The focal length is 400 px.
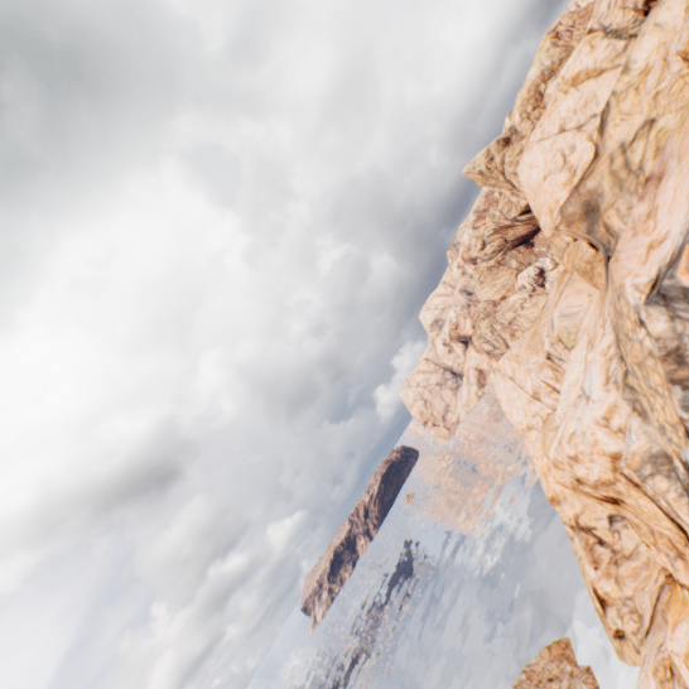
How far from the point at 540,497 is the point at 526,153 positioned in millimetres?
51291

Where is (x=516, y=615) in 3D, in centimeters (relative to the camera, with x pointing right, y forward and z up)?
(2125, 5140, -3288)

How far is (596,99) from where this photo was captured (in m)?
27.5

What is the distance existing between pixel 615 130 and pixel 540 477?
3286 centimetres

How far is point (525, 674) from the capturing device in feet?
135

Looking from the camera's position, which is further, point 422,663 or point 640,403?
point 422,663

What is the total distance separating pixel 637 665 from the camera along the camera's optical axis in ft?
107

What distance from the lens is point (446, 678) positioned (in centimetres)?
5883

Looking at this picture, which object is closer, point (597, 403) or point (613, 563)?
point (597, 403)

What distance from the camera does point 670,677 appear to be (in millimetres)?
20527

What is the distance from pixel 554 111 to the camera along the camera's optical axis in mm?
31532

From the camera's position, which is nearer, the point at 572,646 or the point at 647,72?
the point at 647,72

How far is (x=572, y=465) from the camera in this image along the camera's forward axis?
15.7 metres

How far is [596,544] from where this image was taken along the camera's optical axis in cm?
3752

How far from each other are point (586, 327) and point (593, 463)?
39.2 feet

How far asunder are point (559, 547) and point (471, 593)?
22.2m

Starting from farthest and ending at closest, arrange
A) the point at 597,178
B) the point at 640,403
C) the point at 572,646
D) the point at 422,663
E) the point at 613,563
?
the point at 422,663 > the point at 572,646 > the point at 613,563 > the point at 597,178 > the point at 640,403

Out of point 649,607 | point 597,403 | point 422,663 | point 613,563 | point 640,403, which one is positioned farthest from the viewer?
point 422,663

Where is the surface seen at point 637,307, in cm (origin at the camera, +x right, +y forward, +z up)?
(690, 942, 91)

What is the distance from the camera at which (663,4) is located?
1644 cm

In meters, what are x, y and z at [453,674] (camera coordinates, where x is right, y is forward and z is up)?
(15.00, 57.48, -44.51)

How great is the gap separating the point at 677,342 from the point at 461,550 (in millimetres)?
84658

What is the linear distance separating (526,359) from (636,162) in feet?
60.7
